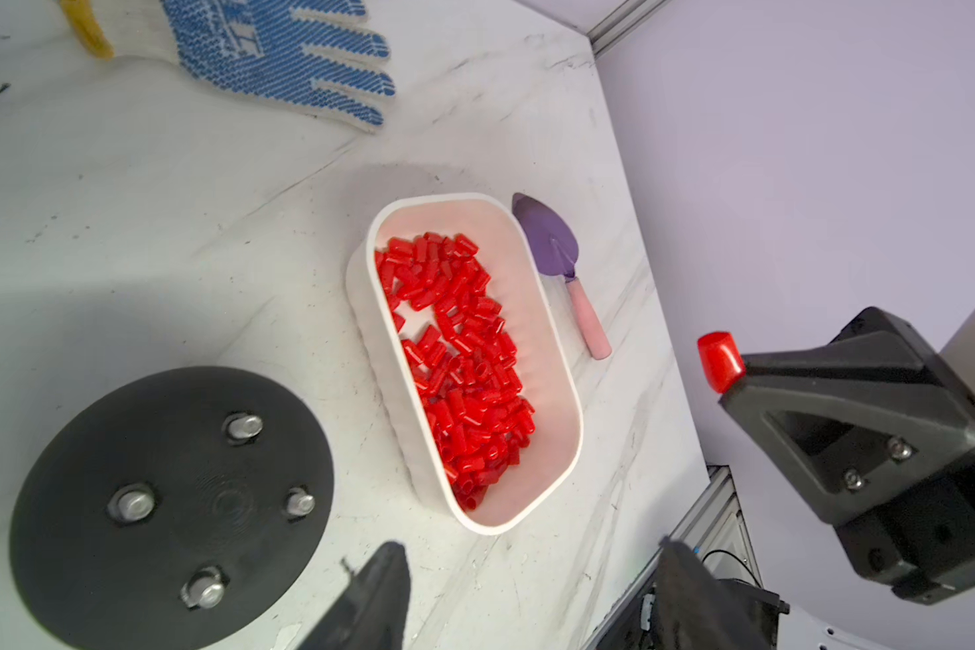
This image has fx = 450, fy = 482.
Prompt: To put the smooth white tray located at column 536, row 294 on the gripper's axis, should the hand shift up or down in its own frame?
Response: Down.

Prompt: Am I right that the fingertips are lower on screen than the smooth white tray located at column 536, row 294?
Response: Yes.

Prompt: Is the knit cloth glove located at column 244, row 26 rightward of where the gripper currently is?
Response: No.

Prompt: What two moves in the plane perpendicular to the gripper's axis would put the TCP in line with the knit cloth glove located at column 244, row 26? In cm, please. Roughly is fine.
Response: 22 cm to the left, 12 cm up.

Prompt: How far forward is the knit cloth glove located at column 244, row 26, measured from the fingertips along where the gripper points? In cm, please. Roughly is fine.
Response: 33 cm.

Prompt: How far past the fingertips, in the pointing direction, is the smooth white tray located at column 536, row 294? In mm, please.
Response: 321 mm.

